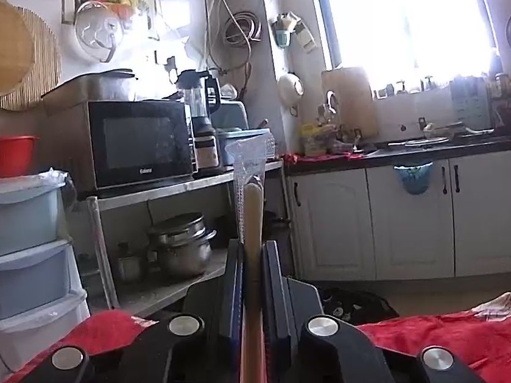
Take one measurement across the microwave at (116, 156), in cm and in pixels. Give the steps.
Real size ≈ 26.9 cm
Edge pixels: (110, 100), (120, 190)
Size in the image = √((120 - 110)² + (190 - 100)²) = 91 px
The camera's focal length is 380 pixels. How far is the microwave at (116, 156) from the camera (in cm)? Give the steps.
Depth = focal length · real size / size in the image = 380 · 26.9 / 91 = 112.3 cm
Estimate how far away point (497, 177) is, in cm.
142.3
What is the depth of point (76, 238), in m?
1.04
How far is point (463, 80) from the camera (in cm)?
192.7
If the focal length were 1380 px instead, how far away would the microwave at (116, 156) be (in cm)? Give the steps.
Depth = focal length · real size / size in the image = 1380 · 26.9 / 91 = 407.9 cm
